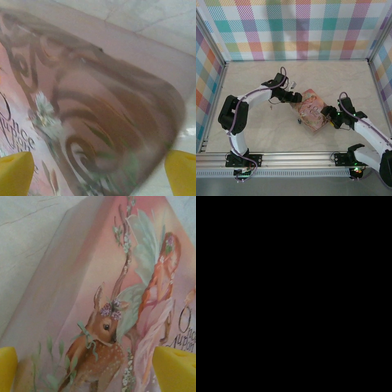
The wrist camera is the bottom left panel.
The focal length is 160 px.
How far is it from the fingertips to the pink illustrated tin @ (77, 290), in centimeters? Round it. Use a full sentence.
The pink illustrated tin @ (77, 290) is located 4 cm from the end effector's fingertips.
